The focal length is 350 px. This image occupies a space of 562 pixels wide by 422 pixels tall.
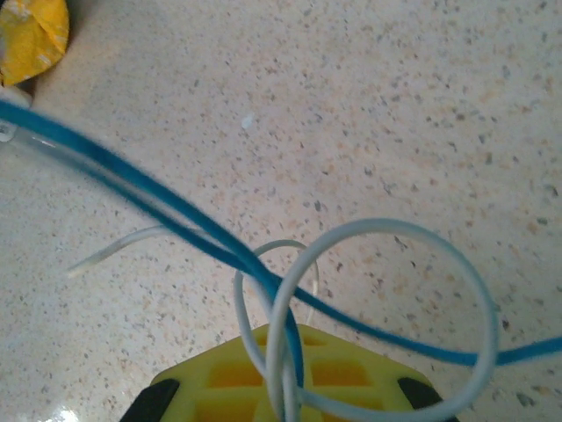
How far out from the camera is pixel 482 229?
0.387 ft

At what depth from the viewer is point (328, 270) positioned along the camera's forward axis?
144 mm

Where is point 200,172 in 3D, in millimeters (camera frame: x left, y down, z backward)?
(48, -25, -204)

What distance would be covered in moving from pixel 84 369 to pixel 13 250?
0.169 meters

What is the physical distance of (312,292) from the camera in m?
0.145

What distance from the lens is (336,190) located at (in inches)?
5.99

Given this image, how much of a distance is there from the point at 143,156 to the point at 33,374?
0.554 ft

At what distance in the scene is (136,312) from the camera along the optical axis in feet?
0.651

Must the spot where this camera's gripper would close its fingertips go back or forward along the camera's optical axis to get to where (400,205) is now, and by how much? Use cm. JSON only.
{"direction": "forward", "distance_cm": 4.2}

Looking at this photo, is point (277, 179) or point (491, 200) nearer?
point (491, 200)

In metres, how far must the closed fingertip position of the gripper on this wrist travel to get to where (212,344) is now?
0.084

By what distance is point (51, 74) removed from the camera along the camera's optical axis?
1.261ft

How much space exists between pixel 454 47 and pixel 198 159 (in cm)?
14.4

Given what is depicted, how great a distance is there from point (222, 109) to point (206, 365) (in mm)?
170

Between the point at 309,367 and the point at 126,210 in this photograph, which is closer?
the point at 309,367

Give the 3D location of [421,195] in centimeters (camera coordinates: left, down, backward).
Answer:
(-5.4, -0.7, -13.2)

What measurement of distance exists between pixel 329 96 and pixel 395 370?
5.34 inches

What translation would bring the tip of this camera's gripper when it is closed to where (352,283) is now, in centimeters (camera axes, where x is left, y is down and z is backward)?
(-2.7, -0.7, -4.4)

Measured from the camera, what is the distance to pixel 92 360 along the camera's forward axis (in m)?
0.207

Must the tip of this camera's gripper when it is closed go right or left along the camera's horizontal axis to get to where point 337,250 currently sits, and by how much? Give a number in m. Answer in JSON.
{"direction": "right", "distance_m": 0.022}

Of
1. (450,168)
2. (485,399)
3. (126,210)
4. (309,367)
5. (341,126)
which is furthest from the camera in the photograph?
(126,210)

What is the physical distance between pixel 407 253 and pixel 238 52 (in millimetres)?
165

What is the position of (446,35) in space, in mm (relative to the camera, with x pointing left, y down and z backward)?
(-70, -76, -145)

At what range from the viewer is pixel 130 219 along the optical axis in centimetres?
22.7

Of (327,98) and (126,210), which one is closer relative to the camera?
(327,98)

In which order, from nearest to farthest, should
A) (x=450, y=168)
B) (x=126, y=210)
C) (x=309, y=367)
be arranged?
(x=309, y=367)
(x=450, y=168)
(x=126, y=210)

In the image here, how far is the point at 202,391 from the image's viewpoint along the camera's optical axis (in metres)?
0.061
